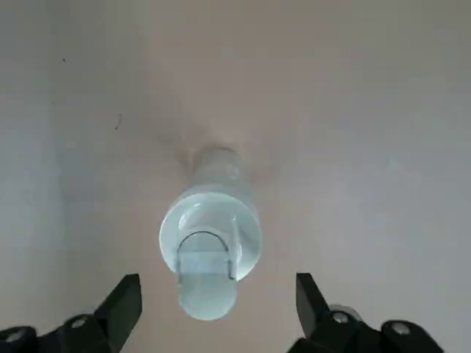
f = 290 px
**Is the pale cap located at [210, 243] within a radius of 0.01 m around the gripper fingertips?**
no

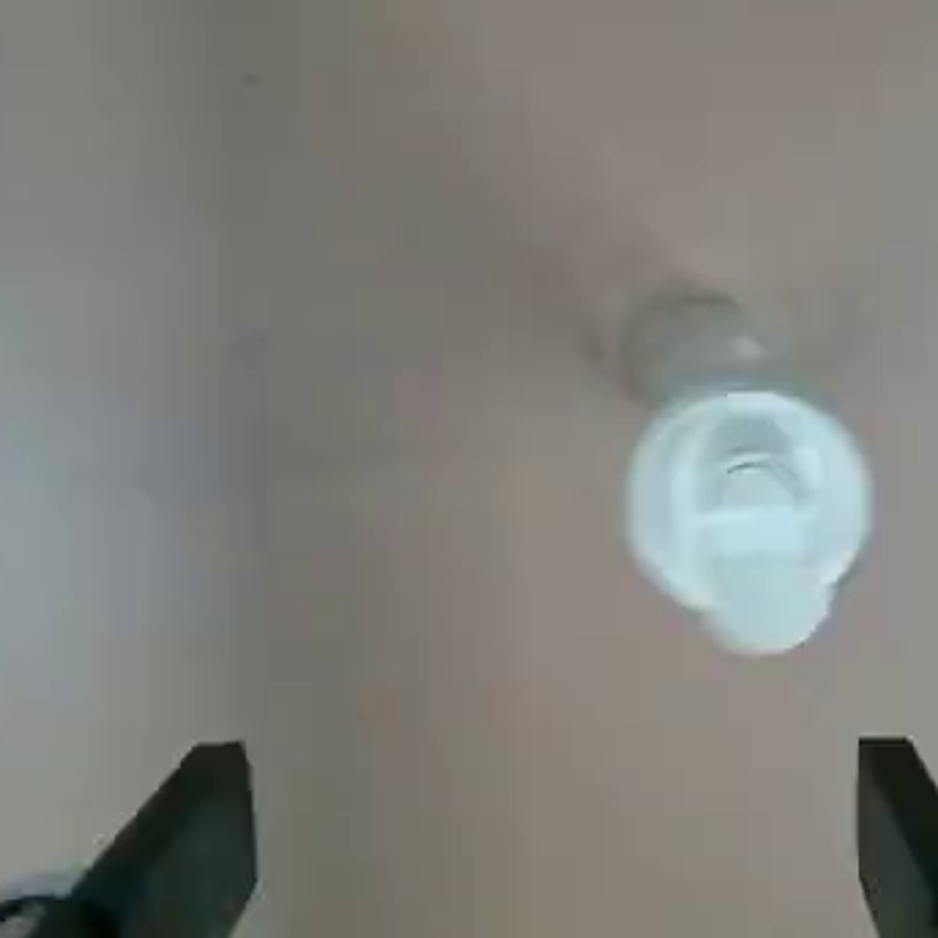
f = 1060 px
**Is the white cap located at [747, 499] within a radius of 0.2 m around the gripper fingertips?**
yes

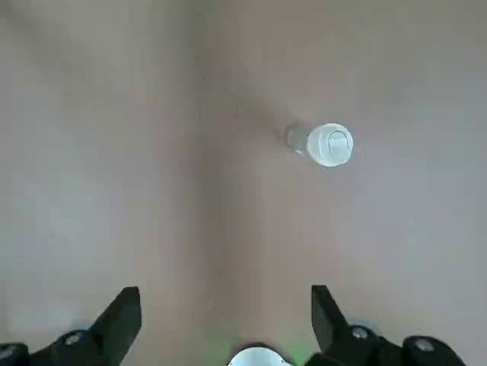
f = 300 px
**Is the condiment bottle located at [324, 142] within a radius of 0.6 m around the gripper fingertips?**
yes

